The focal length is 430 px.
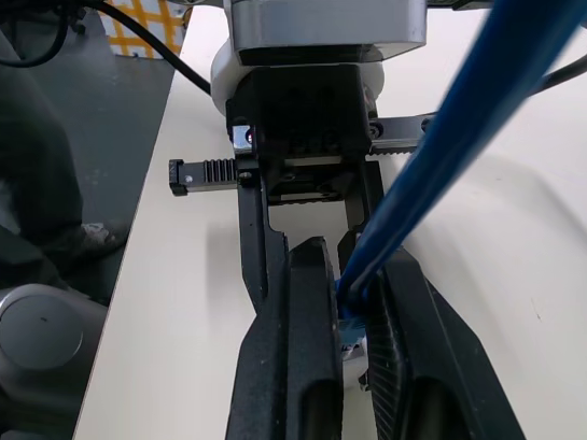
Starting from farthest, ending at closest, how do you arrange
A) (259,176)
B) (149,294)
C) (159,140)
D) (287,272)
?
(159,140) > (149,294) > (259,176) > (287,272)

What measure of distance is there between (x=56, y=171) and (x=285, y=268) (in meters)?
0.786

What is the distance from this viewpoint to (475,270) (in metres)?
0.193

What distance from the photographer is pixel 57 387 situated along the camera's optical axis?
29.4 centimetres

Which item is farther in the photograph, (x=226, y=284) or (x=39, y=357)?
(x=39, y=357)

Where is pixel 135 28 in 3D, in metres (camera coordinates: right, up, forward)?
(-0.083, 0.101, 0.220)

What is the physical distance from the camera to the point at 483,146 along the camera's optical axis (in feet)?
0.155

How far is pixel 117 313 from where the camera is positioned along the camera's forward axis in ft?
0.590

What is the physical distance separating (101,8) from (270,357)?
0.683 feet

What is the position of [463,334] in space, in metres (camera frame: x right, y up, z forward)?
(0.027, -0.018, 0.066)

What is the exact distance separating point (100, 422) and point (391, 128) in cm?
14.4

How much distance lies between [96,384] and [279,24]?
0.479ft

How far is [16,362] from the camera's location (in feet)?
0.917

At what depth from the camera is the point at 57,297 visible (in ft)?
1.053

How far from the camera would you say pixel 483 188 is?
0.225m

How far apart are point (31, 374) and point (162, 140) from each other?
0.599 feet

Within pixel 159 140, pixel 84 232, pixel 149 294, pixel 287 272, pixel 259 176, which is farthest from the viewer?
pixel 84 232

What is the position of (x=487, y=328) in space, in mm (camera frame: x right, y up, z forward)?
(80, -45, 174)

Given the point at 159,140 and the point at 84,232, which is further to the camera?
the point at 84,232

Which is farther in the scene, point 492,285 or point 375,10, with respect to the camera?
point 492,285

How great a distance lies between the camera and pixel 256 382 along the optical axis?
2.39 inches

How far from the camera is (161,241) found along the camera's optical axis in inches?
8.03

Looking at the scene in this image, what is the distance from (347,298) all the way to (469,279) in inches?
5.15
